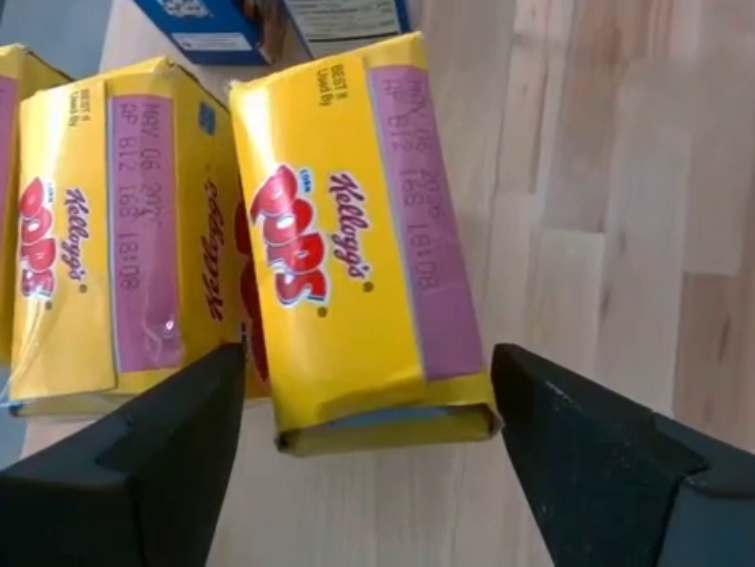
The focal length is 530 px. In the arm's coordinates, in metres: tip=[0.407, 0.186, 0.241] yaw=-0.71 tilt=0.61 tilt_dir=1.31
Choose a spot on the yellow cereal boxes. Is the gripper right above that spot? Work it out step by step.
Yellow cereal boxes: pixel (348, 241)
Going straight down, the gripper lands at: (376, 369)
Gap right in the image ~ 0.000 m
Gap up in the image ~ 0.023 m
Image right, in the arm's axes = (cos(yaw), sin(yaw)) = (cos(-0.71), sin(-0.71)) = (0.758, -0.652)
Image up, in the arm's axes = (-sin(yaw), cos(yaw)) = (0.652, 0.758)
Move = gap right * image right + gap up * image up = 0.000 * (0.758, -0.652) + 0.023 * (0.652, 0.758) = (0.015, 0.017) m
Goal = tip + move = (0.407, 0.186) + (0.015, 0.017) = (0.422, 0.203) m
Length of the move = sqrt(0.015**2 + 0.017**2) = 0.023 m
Lined up (within 0.02 m)? 0.023 >= 0.02, so no
